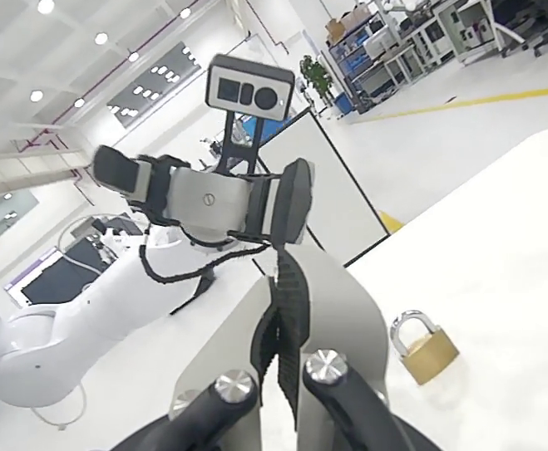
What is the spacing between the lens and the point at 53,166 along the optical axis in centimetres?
650.8

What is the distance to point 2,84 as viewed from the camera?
5.462 meters

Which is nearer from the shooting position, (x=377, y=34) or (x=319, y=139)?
(x=319, y=139)

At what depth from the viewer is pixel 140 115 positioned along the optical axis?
21.803 feet

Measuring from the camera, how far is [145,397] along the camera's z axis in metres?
2.914

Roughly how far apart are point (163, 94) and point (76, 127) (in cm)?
154.5

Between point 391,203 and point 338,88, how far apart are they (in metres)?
4.374

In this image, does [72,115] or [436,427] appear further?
[72,115]

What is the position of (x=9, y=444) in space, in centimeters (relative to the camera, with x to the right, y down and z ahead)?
(-275.4, 226.5, 368.2)

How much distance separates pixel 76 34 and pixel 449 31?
5205 millimetres

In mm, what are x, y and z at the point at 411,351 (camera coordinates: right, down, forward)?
(121, 108, 333)

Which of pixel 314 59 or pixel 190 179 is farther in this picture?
pixel 314 59

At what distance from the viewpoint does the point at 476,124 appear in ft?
11.521

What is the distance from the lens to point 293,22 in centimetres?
684.4

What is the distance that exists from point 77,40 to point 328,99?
4.037 metres

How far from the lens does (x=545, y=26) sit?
14.839 ft

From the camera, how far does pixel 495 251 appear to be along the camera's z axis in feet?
1.414
